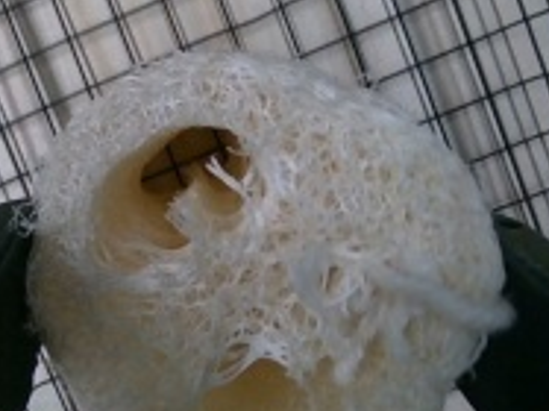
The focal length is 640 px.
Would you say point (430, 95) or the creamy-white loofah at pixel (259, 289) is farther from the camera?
point (430, 95)
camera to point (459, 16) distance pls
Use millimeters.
160
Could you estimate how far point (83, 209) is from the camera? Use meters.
0.072
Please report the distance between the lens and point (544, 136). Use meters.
0.165
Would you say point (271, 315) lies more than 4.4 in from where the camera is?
Nope.
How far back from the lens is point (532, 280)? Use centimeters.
7.7
